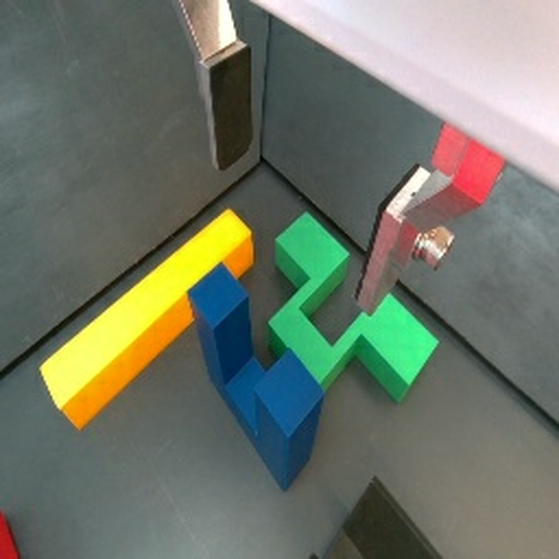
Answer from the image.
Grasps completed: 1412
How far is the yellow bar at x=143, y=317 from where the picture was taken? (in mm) 294 millimeters
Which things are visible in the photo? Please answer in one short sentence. Yellow, blue and green blocks, part of a red object, and gripper parts are visible on and above a dark grey surface.
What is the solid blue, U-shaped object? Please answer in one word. Block
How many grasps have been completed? 1412 grasps
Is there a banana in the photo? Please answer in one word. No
